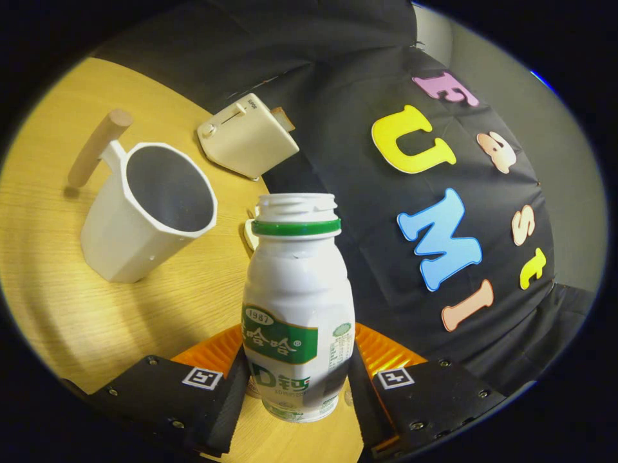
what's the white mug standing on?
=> the wooden table
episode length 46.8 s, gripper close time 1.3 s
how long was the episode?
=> 46.8 s
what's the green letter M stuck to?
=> The M is blue, and it's on the black cloth.
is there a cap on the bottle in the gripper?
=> No, the bottle's top is open with no cap on it.
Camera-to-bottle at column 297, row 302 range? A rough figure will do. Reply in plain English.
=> Roughly 8 centimeters from the viewpoint.
